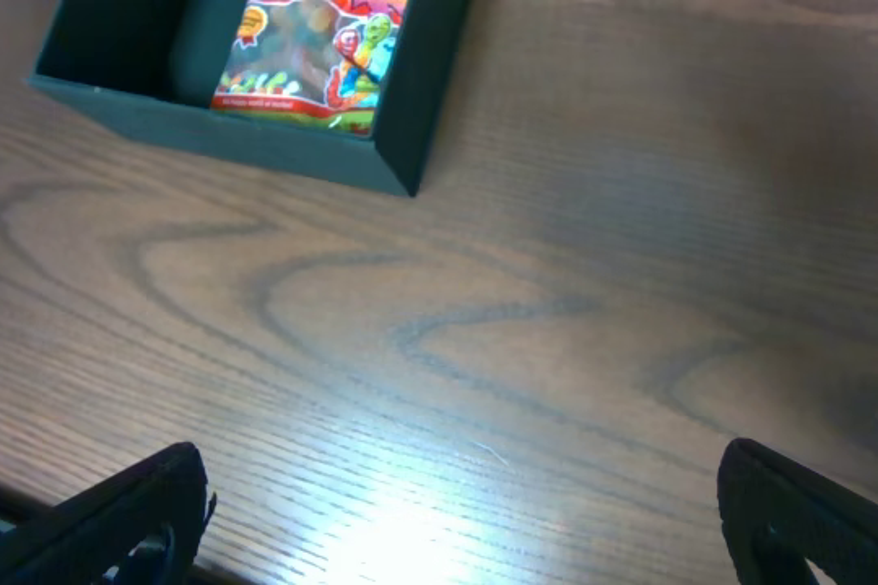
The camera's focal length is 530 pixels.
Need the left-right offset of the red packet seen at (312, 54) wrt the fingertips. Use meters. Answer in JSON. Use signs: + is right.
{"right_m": -0.086}

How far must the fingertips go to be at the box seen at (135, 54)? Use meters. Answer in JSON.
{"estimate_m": 0.358}

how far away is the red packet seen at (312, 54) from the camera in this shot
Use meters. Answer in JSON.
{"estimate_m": 0.315}

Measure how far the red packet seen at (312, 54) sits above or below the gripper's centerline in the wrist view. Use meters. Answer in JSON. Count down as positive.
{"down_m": -0.069}

